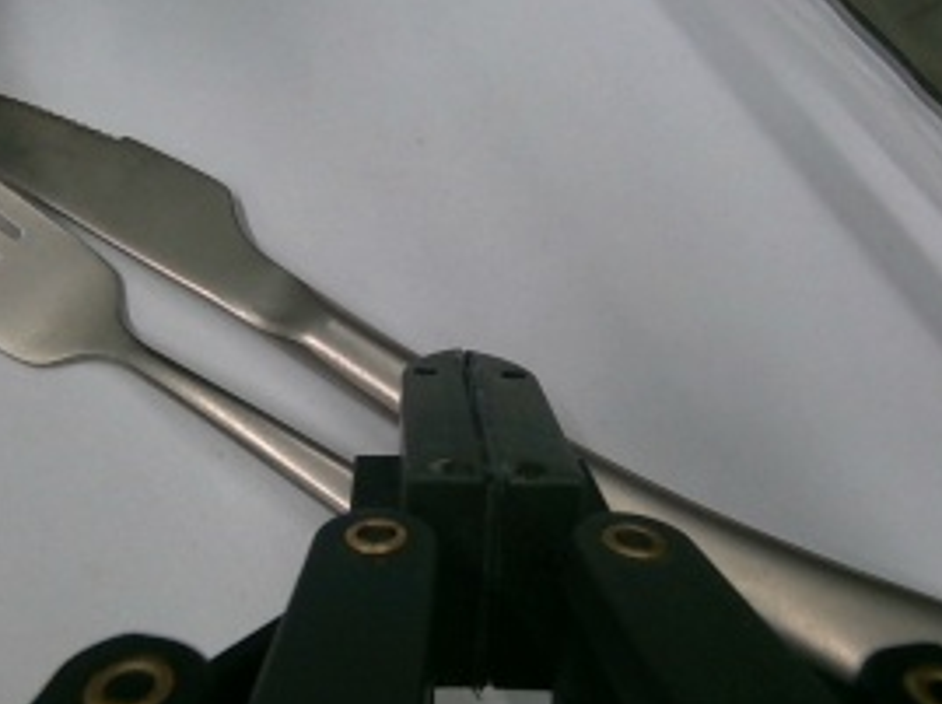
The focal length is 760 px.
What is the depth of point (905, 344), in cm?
12.1
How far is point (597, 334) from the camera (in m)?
0.124
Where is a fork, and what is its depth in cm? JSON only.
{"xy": [12, 274], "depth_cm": 13.2}
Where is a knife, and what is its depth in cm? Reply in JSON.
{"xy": [124, 190], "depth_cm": 13.8}
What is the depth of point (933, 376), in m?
0.118
